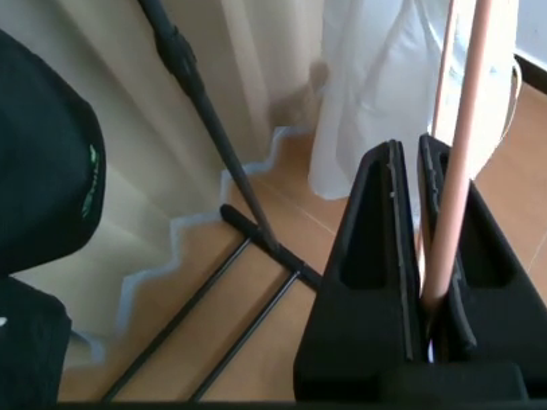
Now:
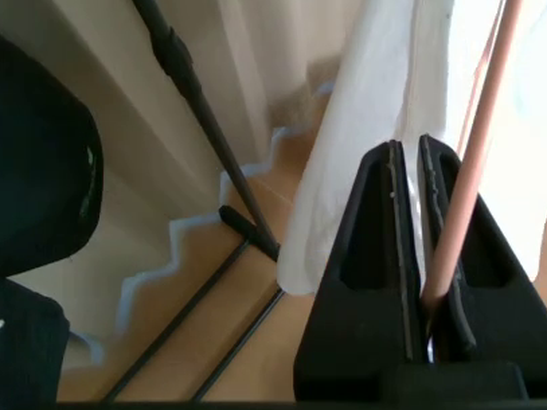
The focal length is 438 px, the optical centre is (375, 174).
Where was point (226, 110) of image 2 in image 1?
[228, 109]
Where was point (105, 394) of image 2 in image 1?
[104, 393]
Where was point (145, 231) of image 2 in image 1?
[146, 229]
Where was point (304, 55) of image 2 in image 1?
[306, 55]
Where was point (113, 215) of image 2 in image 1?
[114, 213]
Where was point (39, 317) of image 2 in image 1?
[42, 315]
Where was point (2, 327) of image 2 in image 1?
[4, 324]
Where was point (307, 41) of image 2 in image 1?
[309, 40]
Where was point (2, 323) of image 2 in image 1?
[4, 320]
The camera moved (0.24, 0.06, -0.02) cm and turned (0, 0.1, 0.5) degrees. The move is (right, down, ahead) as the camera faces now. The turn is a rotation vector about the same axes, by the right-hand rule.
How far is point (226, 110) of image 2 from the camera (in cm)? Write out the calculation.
Same point in image 1: (228, 109)
Lens distortion: small
Corrected for the turn = (228, 109) rotated by (0, -0.1, -0.5) degrees = (227, 110)
Parallax in x = 227 - 226 = 1 px, too small to triangulate
Depth ~ 98.5 cm
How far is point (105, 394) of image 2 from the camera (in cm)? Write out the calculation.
Same point in image 1: (104, 393)
Lens distortion: small
Corrected for the turn = (104, 393) rotated by (0, -0.1, -0.5) degrees = (105, 396)
Parallax in y = 396 - 394 = 2 px, too small to triangulate
Depth ~ 100.9 cm
